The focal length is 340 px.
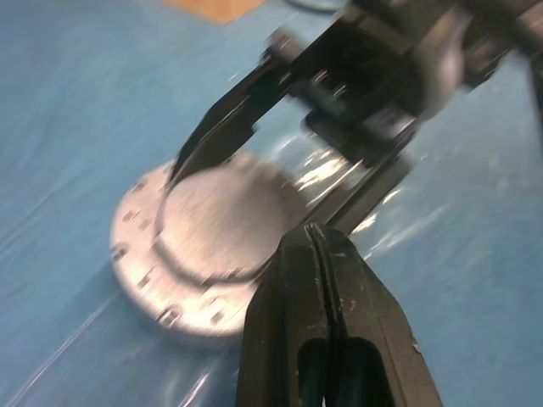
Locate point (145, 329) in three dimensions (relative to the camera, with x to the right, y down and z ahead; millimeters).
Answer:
(-61, 58, 156)

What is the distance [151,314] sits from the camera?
12.6cm

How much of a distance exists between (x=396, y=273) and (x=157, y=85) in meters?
0.238

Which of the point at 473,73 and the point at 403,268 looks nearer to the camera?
the point at 473,73

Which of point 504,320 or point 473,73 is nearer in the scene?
point 473,73

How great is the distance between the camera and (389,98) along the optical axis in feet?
0.406

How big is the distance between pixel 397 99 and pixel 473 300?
0.141 meters

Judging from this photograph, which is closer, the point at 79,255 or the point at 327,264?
the point at 327,264

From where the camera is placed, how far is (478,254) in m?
0.222

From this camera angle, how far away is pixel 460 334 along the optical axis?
182 mm

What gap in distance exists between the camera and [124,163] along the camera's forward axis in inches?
8.62

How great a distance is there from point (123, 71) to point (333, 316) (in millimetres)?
298

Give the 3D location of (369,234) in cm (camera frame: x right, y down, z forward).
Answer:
(6.1, 1.8, 21.6)

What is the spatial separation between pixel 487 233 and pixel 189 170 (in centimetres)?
21.1

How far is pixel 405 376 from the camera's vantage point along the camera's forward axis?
0.054 meters

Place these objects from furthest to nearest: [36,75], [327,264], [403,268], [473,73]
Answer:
[36,75]
[403,268]
[473,73]
[327,264]

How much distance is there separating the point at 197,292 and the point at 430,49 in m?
0.122

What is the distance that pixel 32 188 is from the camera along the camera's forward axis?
0.194 metres

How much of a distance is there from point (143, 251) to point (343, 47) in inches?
4.43

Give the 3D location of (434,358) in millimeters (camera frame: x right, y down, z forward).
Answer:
(82, 78, 171)

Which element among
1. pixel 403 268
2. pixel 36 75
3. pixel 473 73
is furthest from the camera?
pixel 36 75

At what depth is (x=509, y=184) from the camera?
281mm

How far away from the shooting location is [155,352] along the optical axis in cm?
15.1
